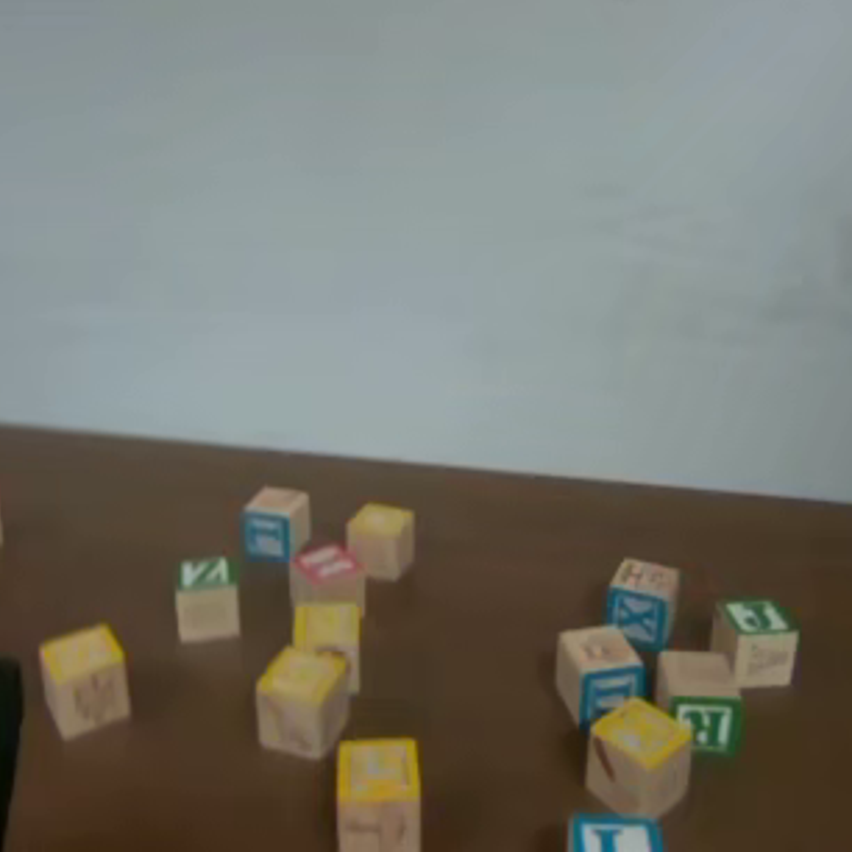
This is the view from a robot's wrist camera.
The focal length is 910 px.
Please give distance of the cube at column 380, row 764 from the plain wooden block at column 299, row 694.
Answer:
About 2.2 in apart.
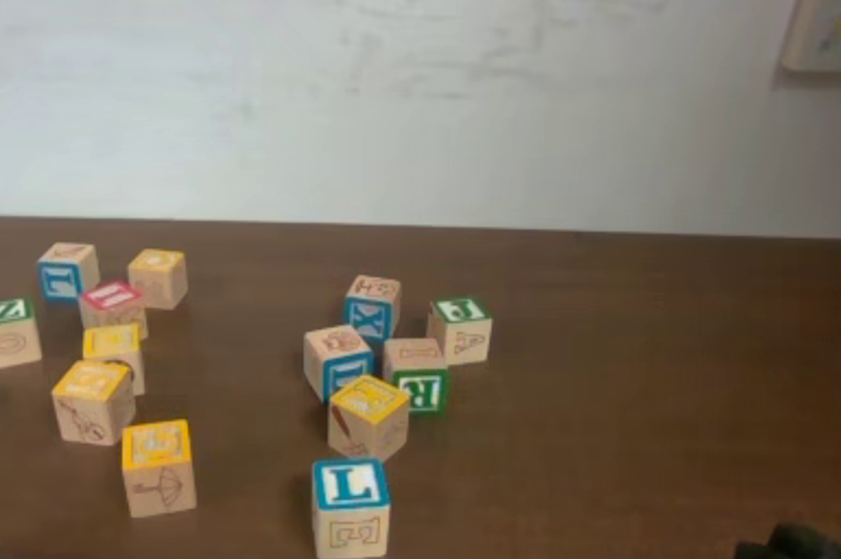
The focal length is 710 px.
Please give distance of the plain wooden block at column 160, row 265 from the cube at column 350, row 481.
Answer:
About 9.9 in apart.
